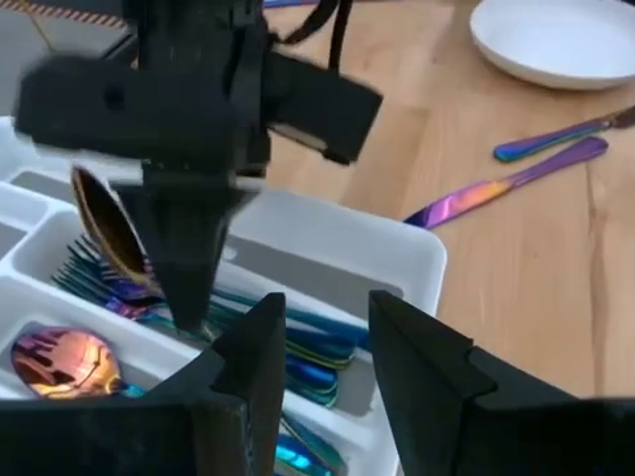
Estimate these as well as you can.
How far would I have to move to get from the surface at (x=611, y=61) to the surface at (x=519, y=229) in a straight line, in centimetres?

26.8 centimetres

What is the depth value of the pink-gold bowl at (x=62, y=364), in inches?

9.2 inches

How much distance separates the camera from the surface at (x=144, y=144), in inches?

5.0 inches

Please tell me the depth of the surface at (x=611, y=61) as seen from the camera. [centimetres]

46.7 centimetres

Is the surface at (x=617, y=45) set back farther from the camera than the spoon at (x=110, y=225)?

yes

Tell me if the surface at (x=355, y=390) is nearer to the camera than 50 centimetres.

yes

